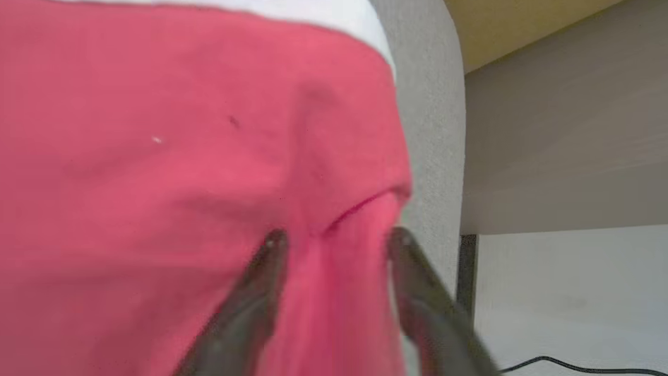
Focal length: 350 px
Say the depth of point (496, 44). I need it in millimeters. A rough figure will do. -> 450 mm
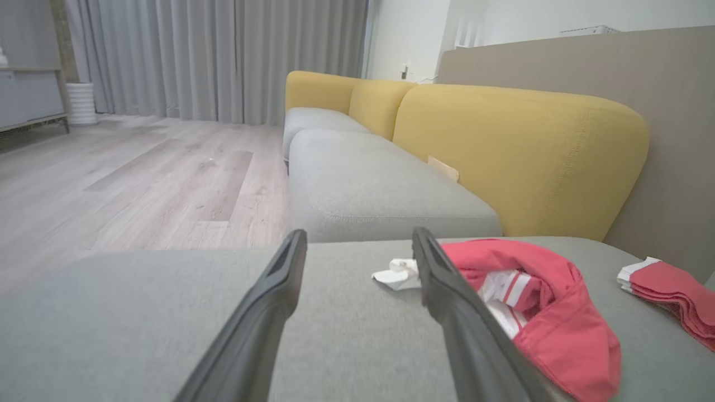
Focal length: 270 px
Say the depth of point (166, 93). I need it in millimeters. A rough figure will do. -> 3032 mm
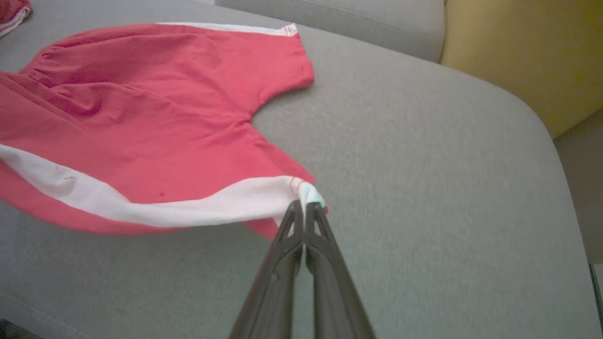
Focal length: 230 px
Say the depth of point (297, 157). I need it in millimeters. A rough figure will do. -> 250 mm
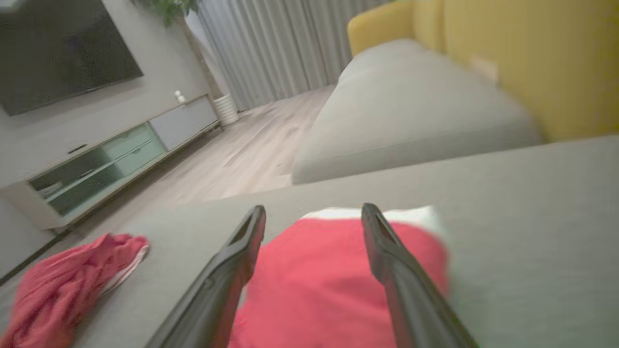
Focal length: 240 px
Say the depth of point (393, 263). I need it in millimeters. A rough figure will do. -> 74 mm
